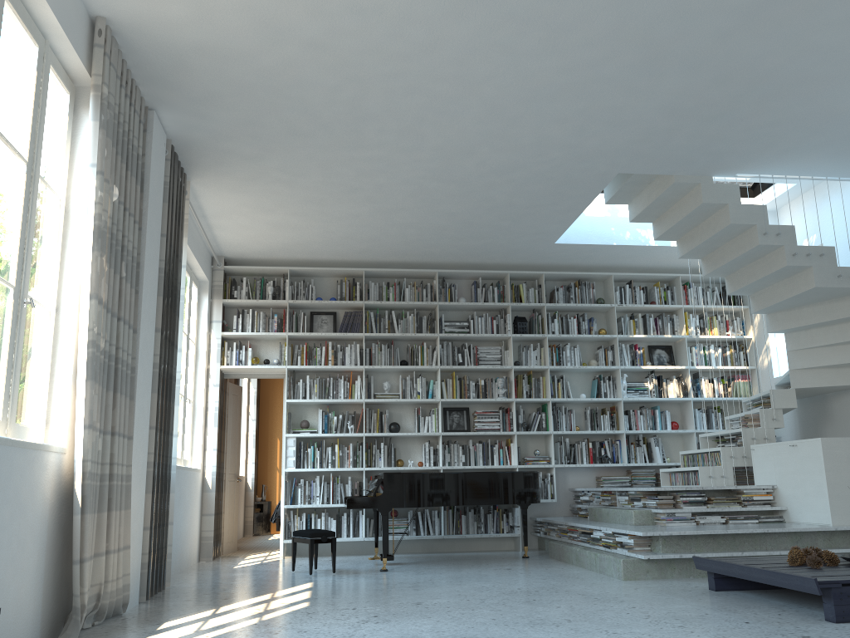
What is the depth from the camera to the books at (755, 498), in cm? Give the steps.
Edge pixels: (738, 498), (773, 497)
Real size across the view ~ 30.7 cm
Size in the image = sqrt((773 - 738)**2 + (498 - 497)**2) = 35 px
Focal length ~ 740 px
Distance = focal length * real size / size in the image = 740 * 30.7 / 35 = 649.1 cm
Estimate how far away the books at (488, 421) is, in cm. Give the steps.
Edge pixels: (473, 421), (499, 420)
Real size across the view ~ 29.6 cm
Size in the image = sqrt((499 - 473)**2 + (421 - 420)**2) = 26 px
Distance = focal length * real size / size in the image = 740 * 29.6 / 26 = 842.5 cm
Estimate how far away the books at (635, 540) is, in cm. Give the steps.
Edge pixels: (615, 540), (651, 540)
Real size across the view ~ 27.6 cm
Size in the image = 651 - 615 = 36 px
Distance = focal length * real size / size in the image = 740 * 27.6 / 36 = 567.3 cm
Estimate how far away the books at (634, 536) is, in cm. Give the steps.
Edge pixels: (615, 535), (649, 538)
Real size across the view ~ 26.8 cm
Size in the image = sqrt((649 - 615)**2 + (538 - 535)**2) = 34 px
Distance = focal length * real size / size in the image = 740 * 26.8 / 34 = 583.3 cm
